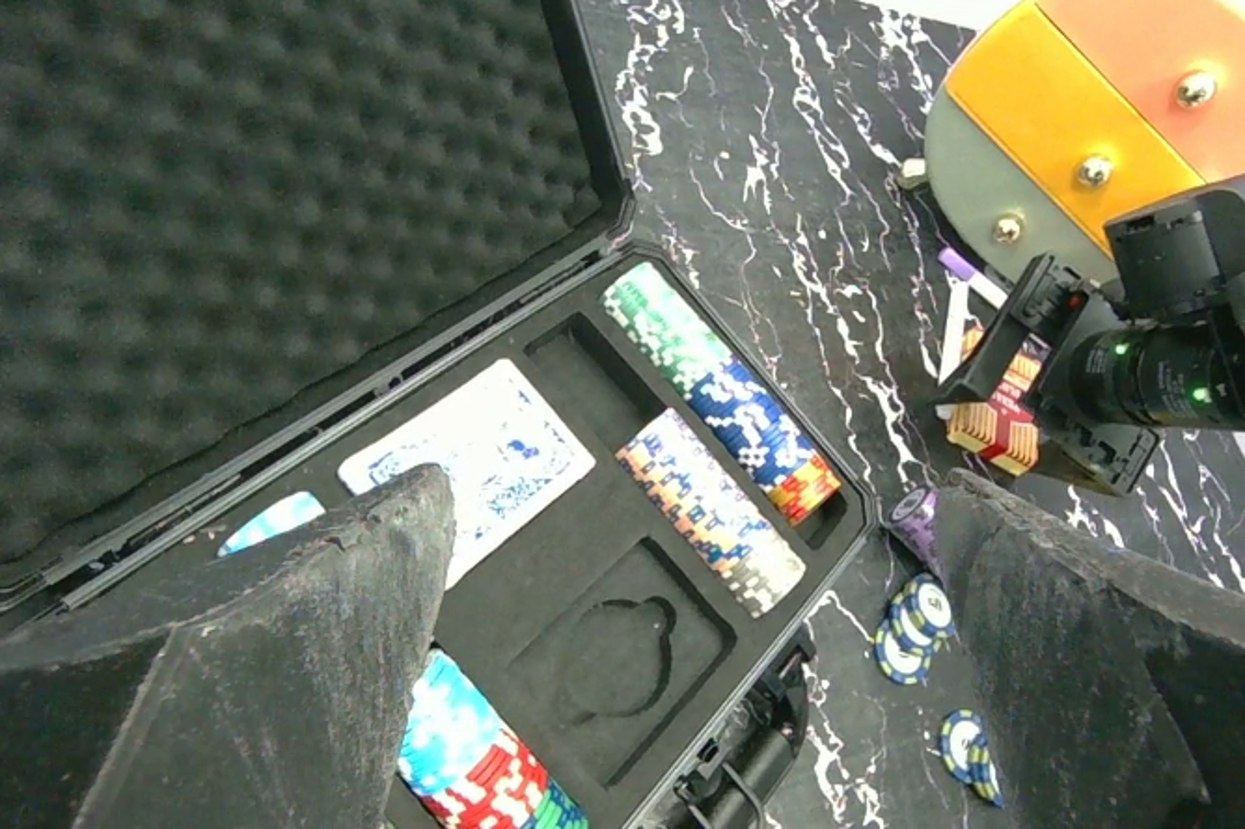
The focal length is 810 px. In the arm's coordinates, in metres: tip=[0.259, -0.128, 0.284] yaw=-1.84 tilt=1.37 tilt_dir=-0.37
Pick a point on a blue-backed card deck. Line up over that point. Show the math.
Blue-backed card deck: pixel (507, 451)
Spot straight below the gripper: (455, 650)
Gap right in the picture ≈ 0.011 m
Gap up in the picture ≈ 0.085 m
Picture right, in the arm's axes = (cos(yaw), sin(yaw)) = (cos(-1.84), sin(-1.84)) = (-0.266, -0.964)
Picture up, in the arm's axes = (-sin(yaw), cos(yaw)) = (0.964, -0.266)
Move = gap right × picture right + gap up × picture up = 0.011 × (-0.266, -0.964) + 0.085 × (0.964, -0.266) = (0.079, -0.033) m
Goal = tip + move = (0.259, -0.128) + (0.079, -0.033) = (0.338, -0.161) m
Distance to move = √(0.079² + (-0.033)²) = 0.086 m
Lined up to begin with (within 0.02 m)? 0.086 ≥ 0.02, so no
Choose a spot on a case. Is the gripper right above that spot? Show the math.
Case: pixel (282, 194)
Spot straight below the gripper: (455, 650)
Gap right in the picture ≈ -0.100 m
Gap up in the picture ≈ 0.166 m
Picture right, in the arm's axes = (cos(yaw), sin(yaw)) = (cos(-1.84), sin(-1.84)) = (-0.266, -0.964)
Picture up, in the arm's axes = (-sin(yaw), cos(yaw)) = (0.964, -0.266)
Move = gap right × picture right + gap up × picture up = -0.100 × (-0.266, -0.964) + 0.166 × (0.964, -0.266) = (0.187, 0.052) m
Goal = tip + move = (0.259, -0.128) + (0.187, 0.052) = (0.446, -0.076) m
Distance to move = √(0.187² + 0.052²) = 0.194 m
Lined up (within 0.02 m)? 0.194 ≥ 0.02, so no
